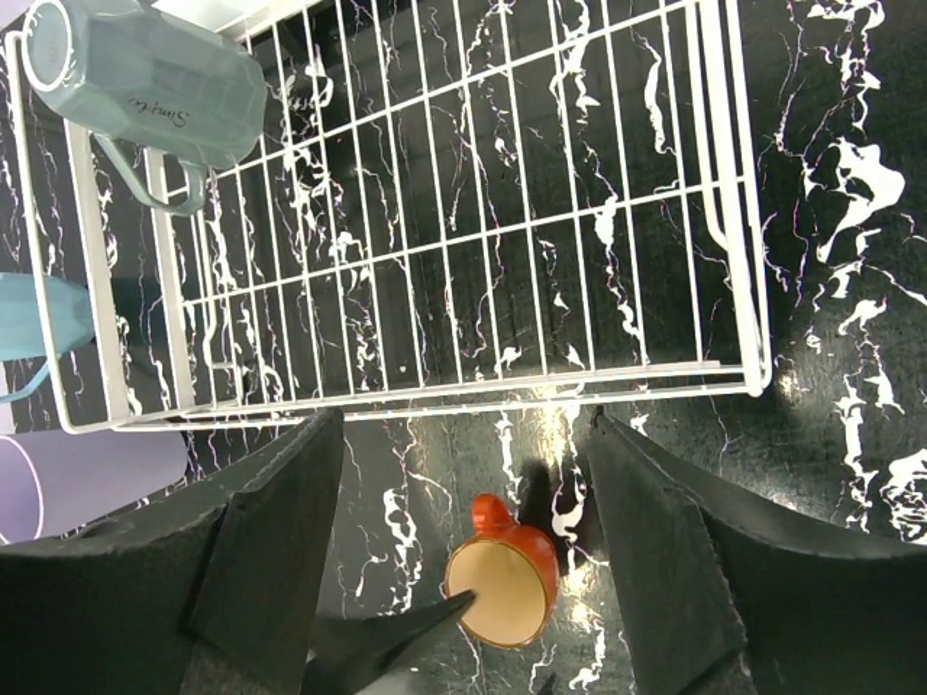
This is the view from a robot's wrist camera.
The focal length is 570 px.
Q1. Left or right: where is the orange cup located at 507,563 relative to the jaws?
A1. right

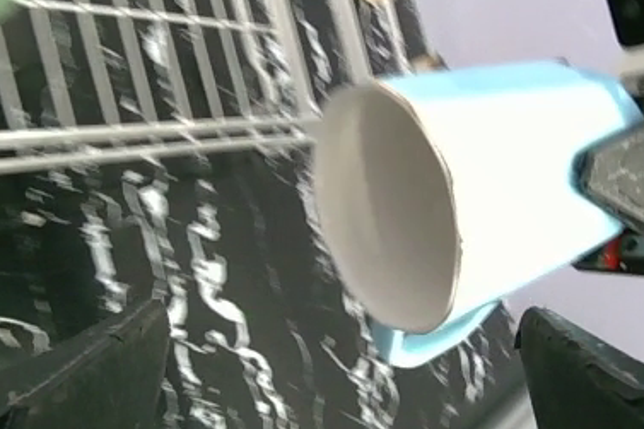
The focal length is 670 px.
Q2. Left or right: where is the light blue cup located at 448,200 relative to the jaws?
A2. right

